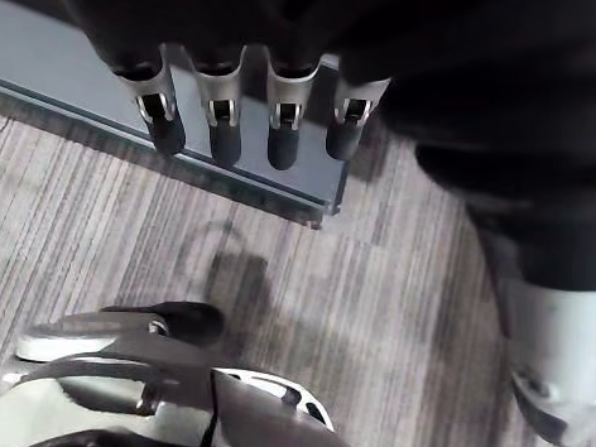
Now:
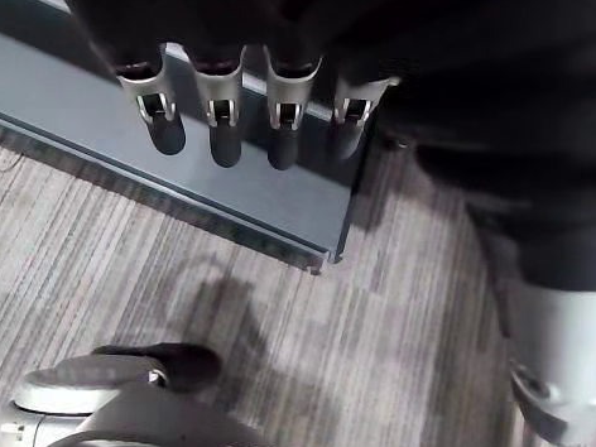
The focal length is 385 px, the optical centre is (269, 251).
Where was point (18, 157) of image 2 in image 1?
[5, 120]
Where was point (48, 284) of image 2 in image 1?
[48, 248]
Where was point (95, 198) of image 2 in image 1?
[87, 160]
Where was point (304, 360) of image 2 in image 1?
[307, 313]
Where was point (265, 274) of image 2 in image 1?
[265, 231]
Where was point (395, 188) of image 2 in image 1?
[397, 136]
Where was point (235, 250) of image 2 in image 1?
[233, 208]
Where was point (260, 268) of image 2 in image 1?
[260, 225]
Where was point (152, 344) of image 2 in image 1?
[155, 303]
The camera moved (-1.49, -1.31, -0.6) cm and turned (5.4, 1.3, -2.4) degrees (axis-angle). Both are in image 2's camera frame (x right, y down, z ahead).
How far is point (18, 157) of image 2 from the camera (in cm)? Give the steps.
Match in image 1: (5, 120)
Lens distortion: small
Without the rotation = (5, 120) rotated by (-5.4, -1.3, 2.4) degrees = (5, 147)
Disparity in x = 5 − 18 = -13 px
Pixels from centre = 5 − 269 = -264 px
Depth = (focal length × move right − pixels from centre × move ahead) / disparity = (385 × (-1.49) − (-264) × (-0.6)) / (-13) = (-573.65 − 158.4) / (-13) = -732.05 / (-13) = 56.3 cm
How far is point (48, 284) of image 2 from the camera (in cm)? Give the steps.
Match in image 1: (48, 248)
Lens distortion: small
Without the rotation = (48, 248) rotated by (-5.4, -1.3, 2.4) degrees = (35, 275)
Disparity in x = 35 − 48 = -13 px
Pixels from centre = 35 − 269 = -234 px
Depth = (focal length × move right − pixels from centre × move ahead) / disparity = (385 × (-1.49) − (-234) × (-0.6)) / (-13) = (-573.65 − 140.4) / (-13) = -714.05 / (-13) = 54.9 cm
